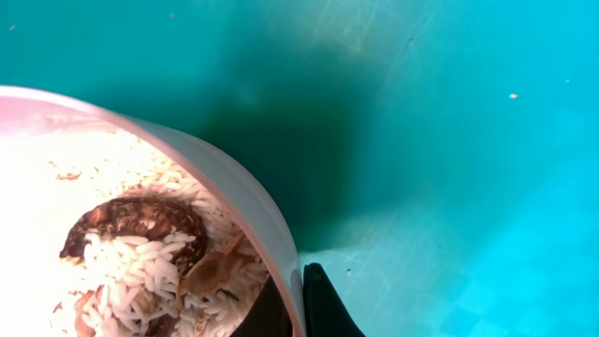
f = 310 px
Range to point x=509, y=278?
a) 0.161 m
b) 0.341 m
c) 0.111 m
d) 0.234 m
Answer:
c
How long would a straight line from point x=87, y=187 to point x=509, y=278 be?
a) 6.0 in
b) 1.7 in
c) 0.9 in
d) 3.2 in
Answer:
a
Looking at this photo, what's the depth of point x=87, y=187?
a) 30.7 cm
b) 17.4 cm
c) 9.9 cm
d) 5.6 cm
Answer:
c
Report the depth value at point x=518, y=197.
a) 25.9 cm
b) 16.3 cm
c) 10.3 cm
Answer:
c
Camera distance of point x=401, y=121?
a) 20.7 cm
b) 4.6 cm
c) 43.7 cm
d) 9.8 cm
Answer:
d
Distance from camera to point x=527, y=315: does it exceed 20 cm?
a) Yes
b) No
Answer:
b
